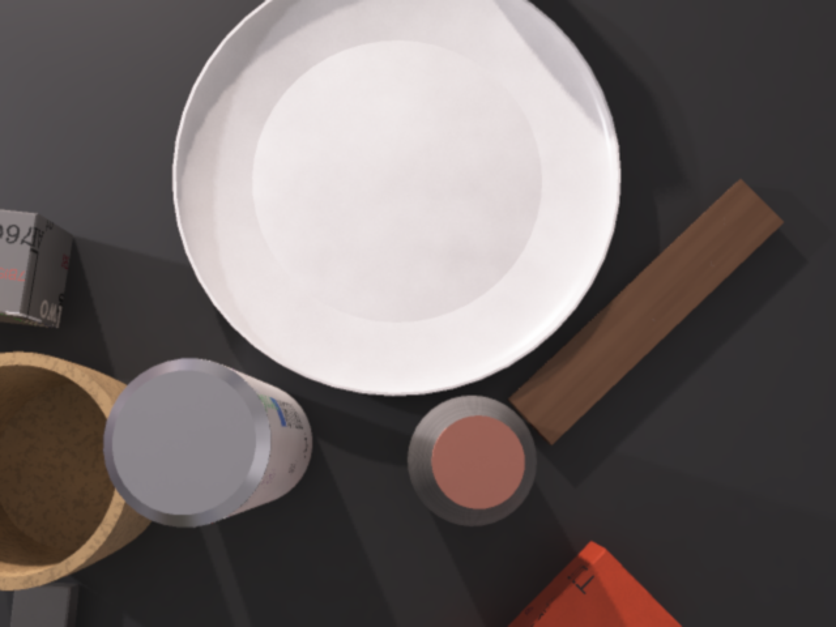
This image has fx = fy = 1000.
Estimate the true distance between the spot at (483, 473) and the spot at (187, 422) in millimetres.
About 96 millimetres

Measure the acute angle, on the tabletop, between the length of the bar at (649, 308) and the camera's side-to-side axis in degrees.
About 43°

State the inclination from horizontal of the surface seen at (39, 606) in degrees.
About 0°

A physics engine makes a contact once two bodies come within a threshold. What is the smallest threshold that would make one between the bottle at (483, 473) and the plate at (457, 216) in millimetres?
About 7 millimetres

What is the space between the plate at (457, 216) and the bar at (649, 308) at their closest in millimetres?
About 10 millimetres

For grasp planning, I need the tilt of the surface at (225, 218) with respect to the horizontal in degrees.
About 16°

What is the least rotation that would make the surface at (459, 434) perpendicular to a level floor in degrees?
About 90°

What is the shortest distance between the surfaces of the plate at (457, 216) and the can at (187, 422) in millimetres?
About 10 millimetres

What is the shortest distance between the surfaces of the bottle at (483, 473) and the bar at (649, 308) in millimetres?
About 9 millimetres

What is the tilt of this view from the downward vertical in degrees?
About 8°

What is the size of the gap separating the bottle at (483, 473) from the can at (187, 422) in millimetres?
About 43 millimetres

